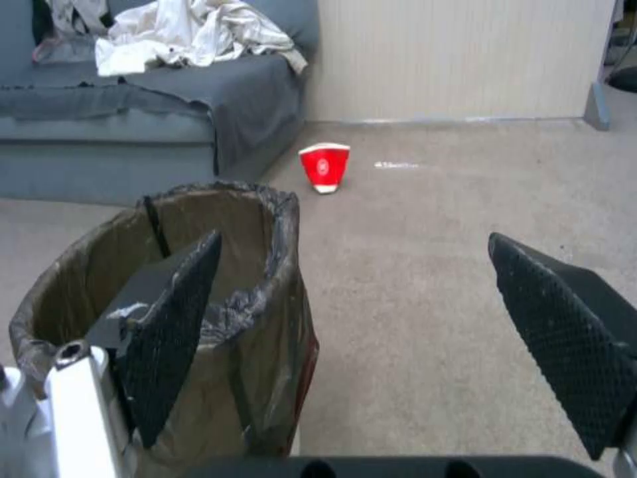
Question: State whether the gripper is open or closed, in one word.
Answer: Open

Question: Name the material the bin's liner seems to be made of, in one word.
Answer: Plastic

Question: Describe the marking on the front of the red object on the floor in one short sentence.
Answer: It has a small, round white logo on its red surface.

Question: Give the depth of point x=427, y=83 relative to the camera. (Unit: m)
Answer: Approximately 1.350 metres.

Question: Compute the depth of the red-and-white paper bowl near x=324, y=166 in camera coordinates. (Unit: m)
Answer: Approximately 0.970 metres.

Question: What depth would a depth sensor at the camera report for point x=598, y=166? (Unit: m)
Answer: Approximately 0.949 metres.

